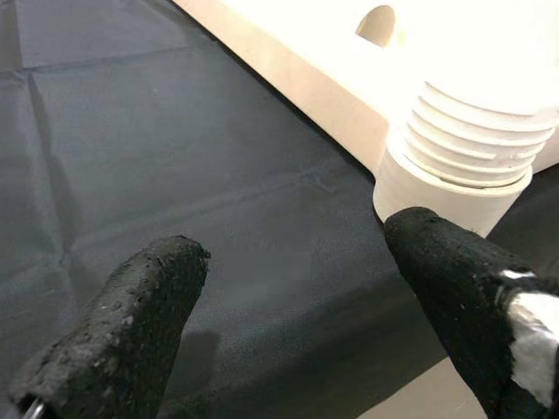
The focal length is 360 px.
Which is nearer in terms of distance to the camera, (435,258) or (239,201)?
(435,258)

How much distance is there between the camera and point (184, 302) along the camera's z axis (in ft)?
0.290

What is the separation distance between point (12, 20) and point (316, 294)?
389mm

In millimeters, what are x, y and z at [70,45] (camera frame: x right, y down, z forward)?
(-183, -144, 321)

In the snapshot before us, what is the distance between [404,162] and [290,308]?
78 mm

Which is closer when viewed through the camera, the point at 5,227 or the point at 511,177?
the point at 511,177

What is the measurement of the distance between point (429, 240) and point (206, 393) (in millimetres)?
100

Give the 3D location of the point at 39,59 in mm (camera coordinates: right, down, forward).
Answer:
(-196, -123, 300)

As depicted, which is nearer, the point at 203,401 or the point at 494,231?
the point at 203,401

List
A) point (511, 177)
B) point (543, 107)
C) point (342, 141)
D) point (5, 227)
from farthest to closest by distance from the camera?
point (342, 141) → point (5, 227) → point (511, 177) → point (543, 107)

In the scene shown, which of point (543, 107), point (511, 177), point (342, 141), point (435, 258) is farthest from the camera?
point (342, 141)

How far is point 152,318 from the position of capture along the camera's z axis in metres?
0.071

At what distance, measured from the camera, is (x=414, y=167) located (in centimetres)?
14.5

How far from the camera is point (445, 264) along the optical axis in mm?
76

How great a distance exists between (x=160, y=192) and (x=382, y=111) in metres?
0.127

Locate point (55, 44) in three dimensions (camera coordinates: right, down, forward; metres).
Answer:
(-0.196, -0.145, 0.320)

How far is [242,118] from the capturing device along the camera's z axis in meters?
0.259

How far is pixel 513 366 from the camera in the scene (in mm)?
60

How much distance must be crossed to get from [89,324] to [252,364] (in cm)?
9.3

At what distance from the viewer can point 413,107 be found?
5.53 inches

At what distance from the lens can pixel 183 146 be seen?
0.233 m

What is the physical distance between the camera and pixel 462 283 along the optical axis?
2.77 inches
